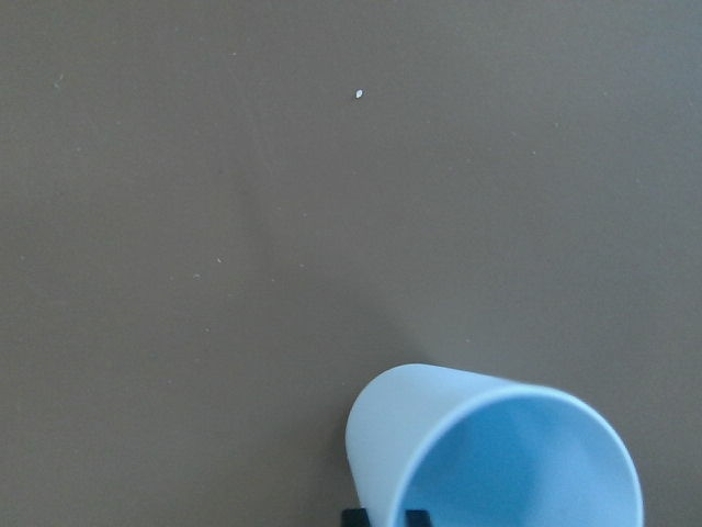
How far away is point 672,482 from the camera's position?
22.4 cm

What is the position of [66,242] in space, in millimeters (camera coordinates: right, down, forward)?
(-120, -10, 214)

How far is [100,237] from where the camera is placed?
0.704 feet

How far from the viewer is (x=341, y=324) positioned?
21.9 cm

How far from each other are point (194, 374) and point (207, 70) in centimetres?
13.0

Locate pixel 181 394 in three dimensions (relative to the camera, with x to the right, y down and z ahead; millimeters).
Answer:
(-71, 54, 214)

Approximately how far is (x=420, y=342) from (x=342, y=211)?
0.216 feet

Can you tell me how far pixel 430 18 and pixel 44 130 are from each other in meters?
0.174

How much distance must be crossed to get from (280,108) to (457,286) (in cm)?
10.9

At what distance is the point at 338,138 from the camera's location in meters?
0.222

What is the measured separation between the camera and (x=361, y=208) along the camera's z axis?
221mm

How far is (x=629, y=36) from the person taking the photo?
232 mm

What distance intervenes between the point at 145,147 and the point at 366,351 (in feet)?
0.422

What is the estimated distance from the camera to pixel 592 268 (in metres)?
0.226

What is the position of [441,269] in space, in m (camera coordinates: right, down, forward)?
(0.039, 0.001, 0.222)

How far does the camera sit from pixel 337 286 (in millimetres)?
219

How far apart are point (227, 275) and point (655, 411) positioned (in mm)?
197

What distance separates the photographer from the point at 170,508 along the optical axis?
0.694 ft
